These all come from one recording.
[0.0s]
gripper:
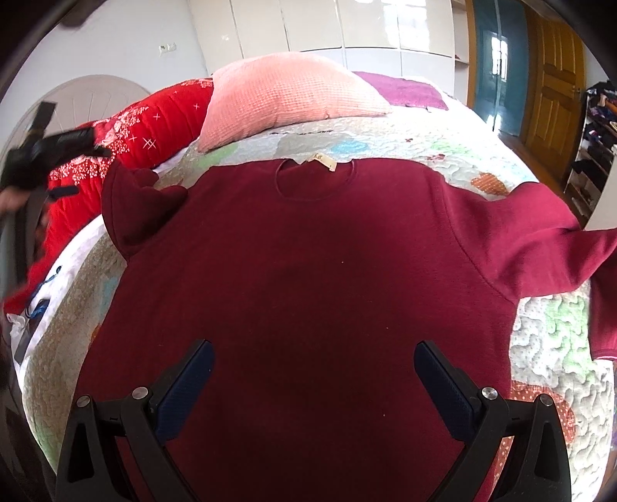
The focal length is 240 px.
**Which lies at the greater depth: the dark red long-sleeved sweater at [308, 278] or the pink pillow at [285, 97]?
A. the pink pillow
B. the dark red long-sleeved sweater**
A

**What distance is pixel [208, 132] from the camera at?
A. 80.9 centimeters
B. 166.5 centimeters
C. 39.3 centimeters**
C

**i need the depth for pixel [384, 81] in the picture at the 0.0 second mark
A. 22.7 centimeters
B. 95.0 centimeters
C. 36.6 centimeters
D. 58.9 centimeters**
D

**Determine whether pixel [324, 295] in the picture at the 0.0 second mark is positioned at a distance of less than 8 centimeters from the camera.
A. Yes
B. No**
B

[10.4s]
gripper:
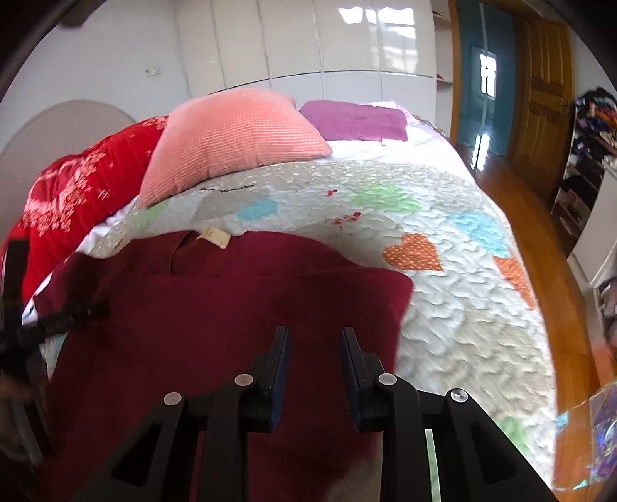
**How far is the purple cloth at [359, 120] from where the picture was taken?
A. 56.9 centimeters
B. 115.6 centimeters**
A

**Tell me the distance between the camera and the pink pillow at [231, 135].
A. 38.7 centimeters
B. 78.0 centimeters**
A

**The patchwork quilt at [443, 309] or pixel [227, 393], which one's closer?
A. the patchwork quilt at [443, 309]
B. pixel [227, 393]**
B

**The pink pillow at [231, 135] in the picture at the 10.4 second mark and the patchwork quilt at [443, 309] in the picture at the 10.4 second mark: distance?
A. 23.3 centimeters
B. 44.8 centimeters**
B

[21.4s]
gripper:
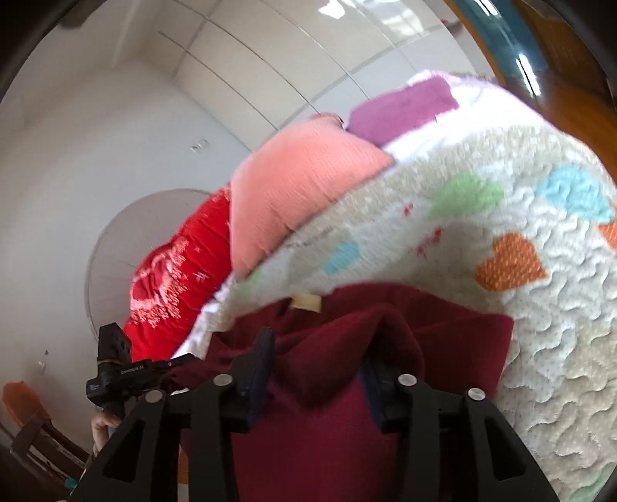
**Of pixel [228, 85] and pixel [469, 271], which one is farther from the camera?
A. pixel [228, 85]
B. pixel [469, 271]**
A

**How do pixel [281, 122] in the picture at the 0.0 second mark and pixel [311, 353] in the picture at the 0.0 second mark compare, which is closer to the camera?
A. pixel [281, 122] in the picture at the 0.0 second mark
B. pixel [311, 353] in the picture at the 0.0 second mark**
B

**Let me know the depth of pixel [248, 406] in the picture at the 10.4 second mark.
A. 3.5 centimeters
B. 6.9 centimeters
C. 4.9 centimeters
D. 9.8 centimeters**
B

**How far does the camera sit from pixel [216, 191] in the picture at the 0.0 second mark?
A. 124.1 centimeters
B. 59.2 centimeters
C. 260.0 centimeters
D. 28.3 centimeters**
D

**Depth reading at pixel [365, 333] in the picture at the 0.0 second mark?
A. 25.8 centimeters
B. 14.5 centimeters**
B

